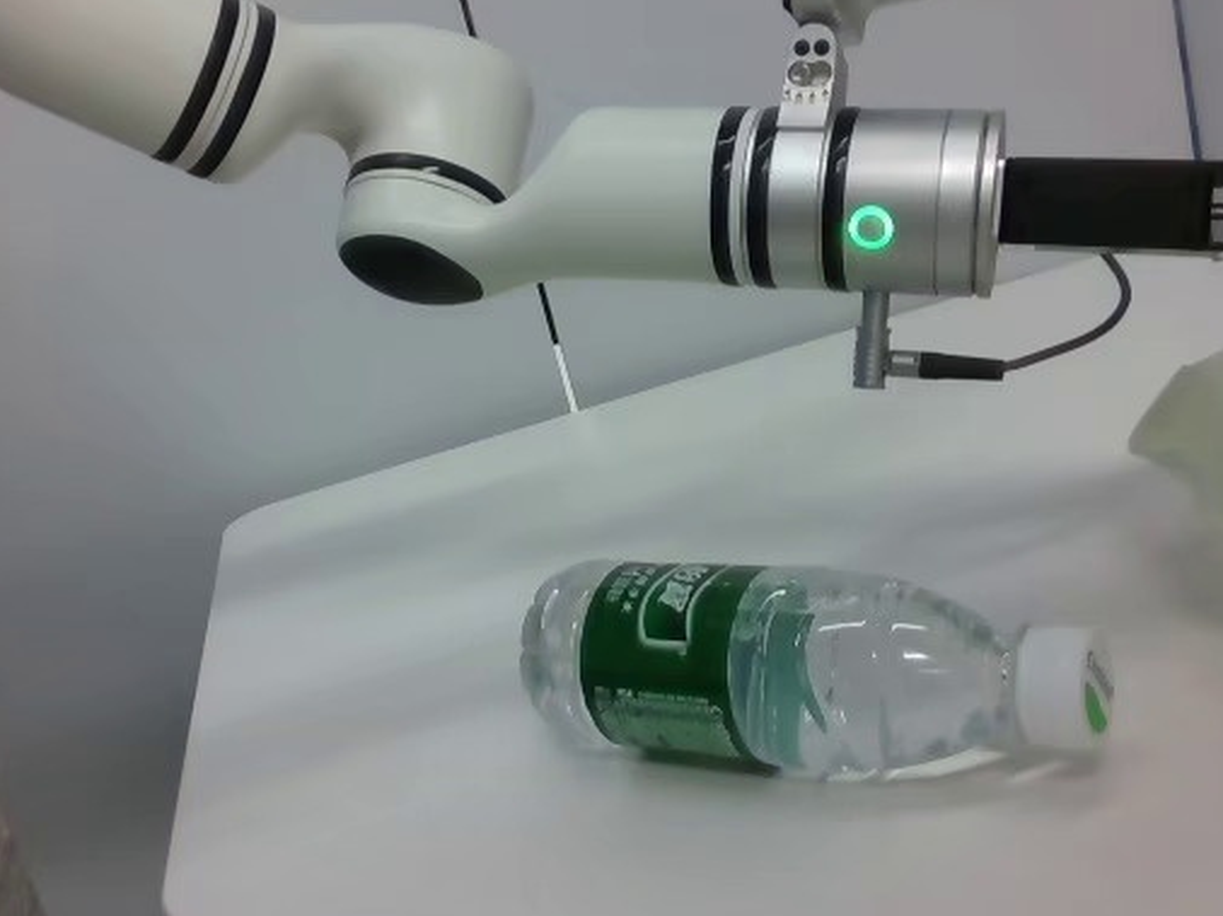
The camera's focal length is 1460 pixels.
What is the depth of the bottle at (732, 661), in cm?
44.6
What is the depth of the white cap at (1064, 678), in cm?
38.0
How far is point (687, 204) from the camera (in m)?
0.45
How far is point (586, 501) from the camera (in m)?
0.71
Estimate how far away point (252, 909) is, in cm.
44.9
